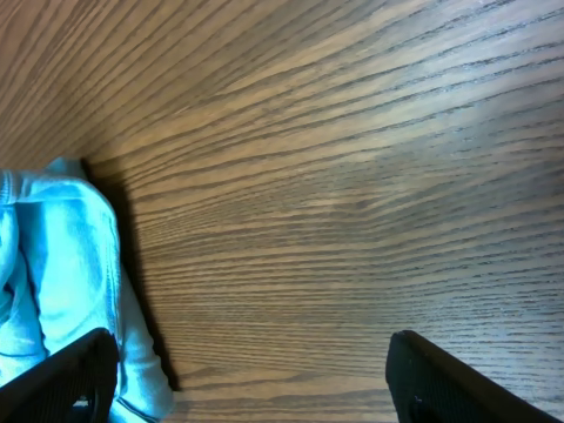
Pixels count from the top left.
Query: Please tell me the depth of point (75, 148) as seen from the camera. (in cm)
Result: Estimated at 27.1 cm.
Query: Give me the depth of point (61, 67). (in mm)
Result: Looks like 255 mm.
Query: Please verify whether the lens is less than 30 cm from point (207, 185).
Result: Yes.
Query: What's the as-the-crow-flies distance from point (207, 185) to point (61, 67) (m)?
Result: Somewhere around 0.146 m.
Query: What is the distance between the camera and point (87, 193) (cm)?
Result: It's about 23.4 cm away.
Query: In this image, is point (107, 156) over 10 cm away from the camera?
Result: Yes.
